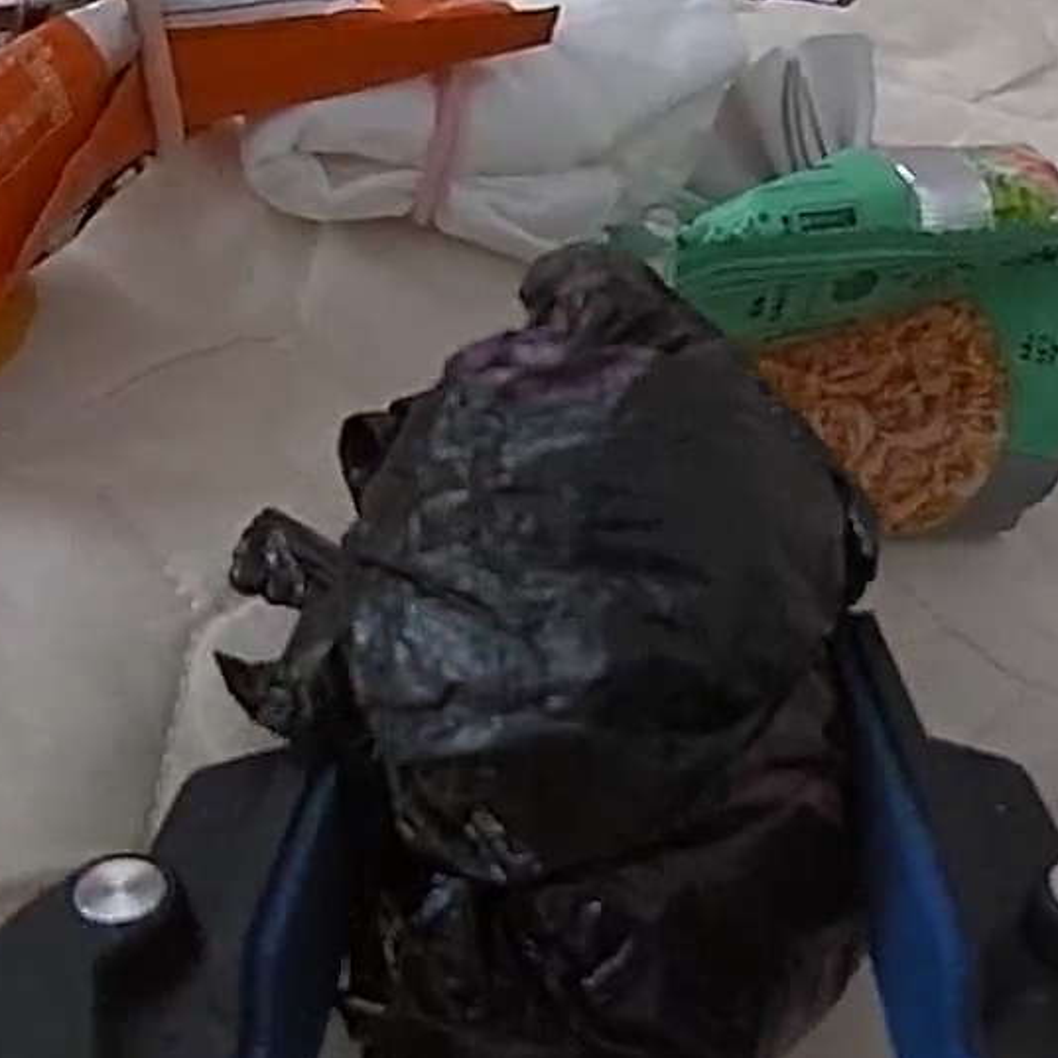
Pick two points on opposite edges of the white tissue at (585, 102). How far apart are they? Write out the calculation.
Actual size ~ 7.7 cm
Opposite edges: (334, 220), (739, 31)
Size in pixels = sqrt((739 - 334)**2 + (220 - 31)**2) = 447 px
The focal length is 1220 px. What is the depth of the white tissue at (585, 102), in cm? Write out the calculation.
Distance = focal length * actual size / size in pixels = 1220 * 7.7 / 447 = 21.0 cm
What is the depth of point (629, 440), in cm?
9.8
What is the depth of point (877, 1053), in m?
0.12
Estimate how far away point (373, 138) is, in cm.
18.5
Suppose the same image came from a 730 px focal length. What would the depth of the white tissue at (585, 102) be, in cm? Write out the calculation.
Distance = focal length * actual size / size in pixels = 730 * 7.7 / 447 = 12.6 cm
